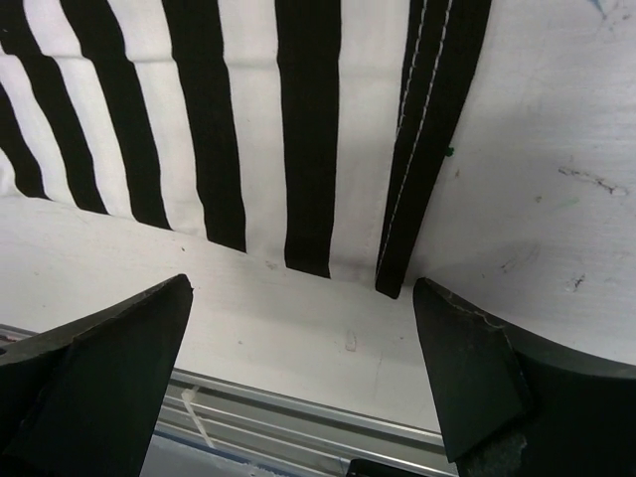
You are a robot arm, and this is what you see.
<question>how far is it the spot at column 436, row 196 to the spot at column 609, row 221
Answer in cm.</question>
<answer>4.9cm.</answer>
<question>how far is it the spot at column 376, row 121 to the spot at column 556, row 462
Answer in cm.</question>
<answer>9.5cm.</answer>
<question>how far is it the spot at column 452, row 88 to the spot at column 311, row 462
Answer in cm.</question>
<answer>26.5cm.</answer>
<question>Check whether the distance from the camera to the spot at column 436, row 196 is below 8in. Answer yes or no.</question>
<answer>Yes.</answer>
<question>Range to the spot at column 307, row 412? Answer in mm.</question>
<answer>238mm.</answer>
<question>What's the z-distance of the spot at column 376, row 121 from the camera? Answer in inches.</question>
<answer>4.7in.</answer>
